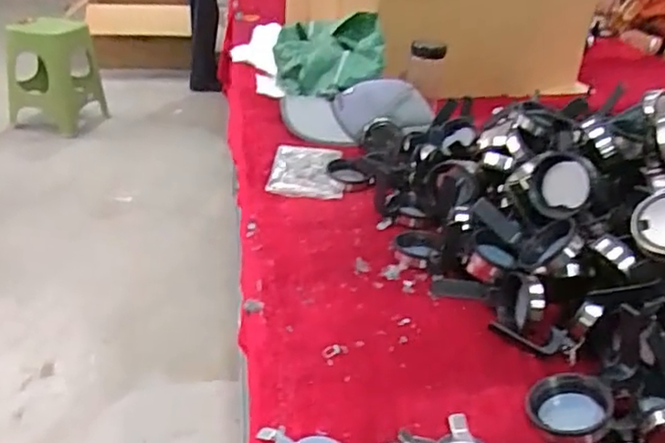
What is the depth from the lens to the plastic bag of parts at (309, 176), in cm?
96.0
